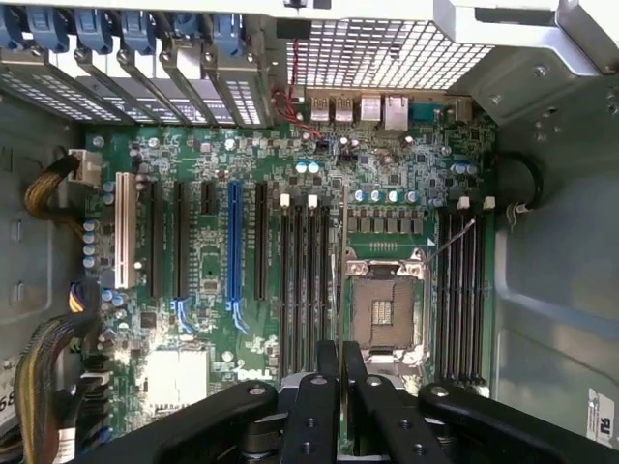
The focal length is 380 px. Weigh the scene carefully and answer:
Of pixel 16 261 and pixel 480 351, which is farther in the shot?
pixel 480 351

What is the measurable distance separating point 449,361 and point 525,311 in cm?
7.1

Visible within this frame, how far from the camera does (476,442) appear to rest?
0.09m

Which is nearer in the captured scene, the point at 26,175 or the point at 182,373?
the point at 26,175

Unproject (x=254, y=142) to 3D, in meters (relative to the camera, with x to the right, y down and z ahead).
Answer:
(-0.042, -0.073, 0.297)

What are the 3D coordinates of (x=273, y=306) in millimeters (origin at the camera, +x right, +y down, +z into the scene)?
(-28, 55, 300)

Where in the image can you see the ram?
[345,238]

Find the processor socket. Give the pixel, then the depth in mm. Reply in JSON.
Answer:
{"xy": [384, 312], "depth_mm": 302}

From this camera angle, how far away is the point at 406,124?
27.1 centimetres

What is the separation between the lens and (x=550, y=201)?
246mm

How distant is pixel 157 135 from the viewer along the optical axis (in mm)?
293

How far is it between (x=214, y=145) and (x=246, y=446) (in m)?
0.24

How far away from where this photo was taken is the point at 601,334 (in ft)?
0.66

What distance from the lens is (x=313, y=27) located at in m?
0.18

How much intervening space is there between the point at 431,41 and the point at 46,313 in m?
0.29

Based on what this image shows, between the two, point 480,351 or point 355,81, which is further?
point 480,351

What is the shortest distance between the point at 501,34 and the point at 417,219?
0.496ft

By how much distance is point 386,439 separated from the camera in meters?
0.08

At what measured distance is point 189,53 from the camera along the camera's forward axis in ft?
0.61
